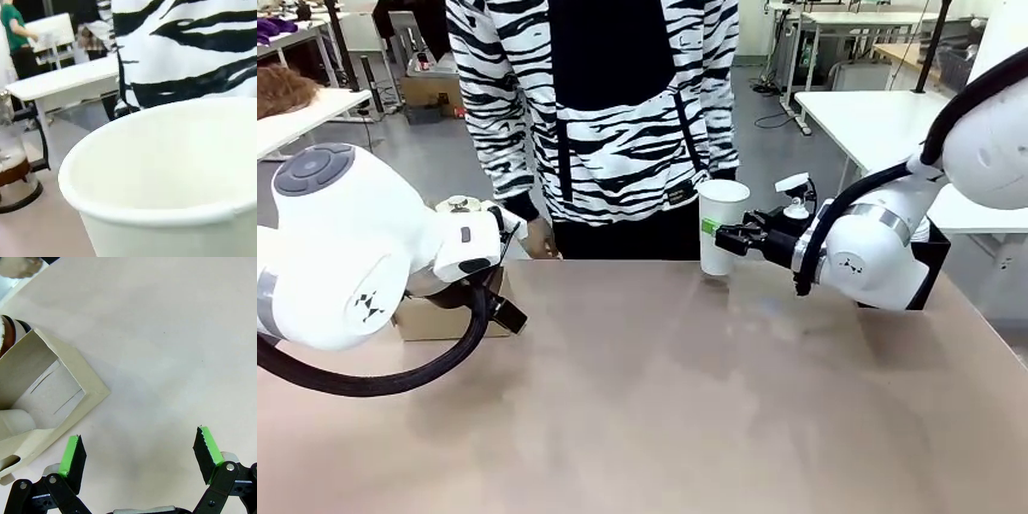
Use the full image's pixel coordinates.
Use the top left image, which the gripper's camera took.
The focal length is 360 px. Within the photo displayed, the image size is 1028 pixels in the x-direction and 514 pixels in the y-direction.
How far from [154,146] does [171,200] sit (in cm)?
2.4

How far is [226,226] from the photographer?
72 millimetres

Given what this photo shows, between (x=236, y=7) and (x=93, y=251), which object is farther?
(x=93, y=251)

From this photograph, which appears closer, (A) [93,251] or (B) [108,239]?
(B) [108,239]

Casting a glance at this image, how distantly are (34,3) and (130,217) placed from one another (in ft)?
22.185

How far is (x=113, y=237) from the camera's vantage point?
8.5 cm

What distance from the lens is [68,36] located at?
483.9 centimetres

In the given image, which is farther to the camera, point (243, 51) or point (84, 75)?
point (84, 75)

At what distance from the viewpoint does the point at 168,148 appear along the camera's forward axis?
0.143 metres

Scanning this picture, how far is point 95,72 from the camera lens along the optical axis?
168.9 centimetres

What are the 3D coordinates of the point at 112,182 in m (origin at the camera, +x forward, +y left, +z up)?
(0.129, 0.006, -0.019)

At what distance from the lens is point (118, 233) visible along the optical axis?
0.269ft

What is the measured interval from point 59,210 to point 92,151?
0.379m

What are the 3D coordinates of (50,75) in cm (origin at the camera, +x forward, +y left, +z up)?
(188.4, 41.9, 28.5)

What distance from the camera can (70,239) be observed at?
407 millimetres

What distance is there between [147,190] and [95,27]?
9.184 ft

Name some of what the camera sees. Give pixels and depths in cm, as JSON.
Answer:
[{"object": "cup", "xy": [198, 222], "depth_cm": 7.2}, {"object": "press pot", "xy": [0, 162], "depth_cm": 50.4}]

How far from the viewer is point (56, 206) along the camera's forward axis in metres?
0.493
